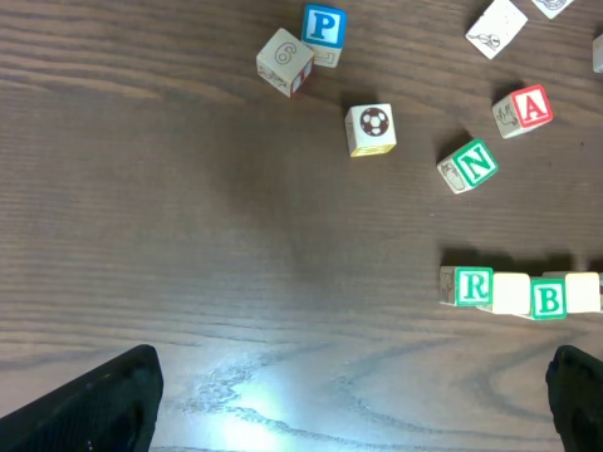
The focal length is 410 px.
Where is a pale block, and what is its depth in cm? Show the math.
Position in the image: (368, 119)
Opposite edges: (367, 106), (373, 153)
Size in the image = √((373 - 367)² + (153 - 106)²) = 47 px
Physical size ≈ 3.4 cm
Depth = focal length × physical size / size in the image = 410 × 3.4 / 47 = 29.7 cm
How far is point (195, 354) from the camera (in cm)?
29.3
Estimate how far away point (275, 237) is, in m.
0.308
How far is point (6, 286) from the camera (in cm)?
27.7
